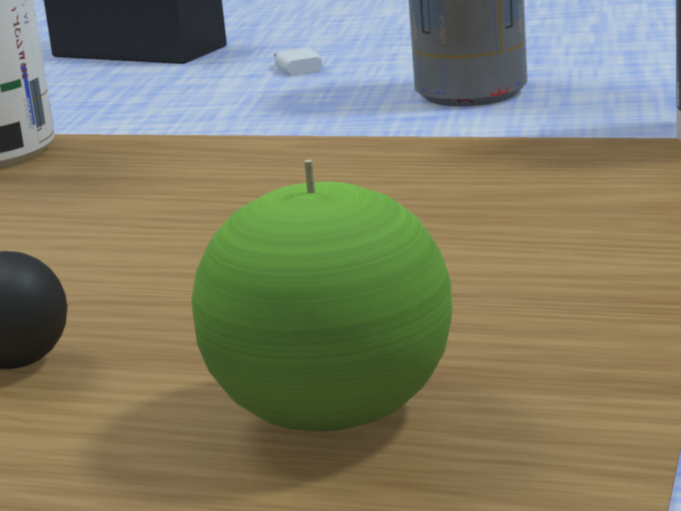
* **the surface at (309, 262) or the surface at (80, 13) farther away:** the surface at (80, 13)
* **the surface at (533, 15) z distance from camera:** 41.1 inches
* **the plug located at (298, 61) to the surface at (27, 270) depth separation:** 15.9 inches
* **the surface at (277, 343)/the surface at (678, 103) closer to camera:** the surface at (277, 343)
* **range to the surface at (443, 48):** 32.4 inches
* **true distance the plug located at (298, 61) to the surface at (80, 13):** 7.0 inches
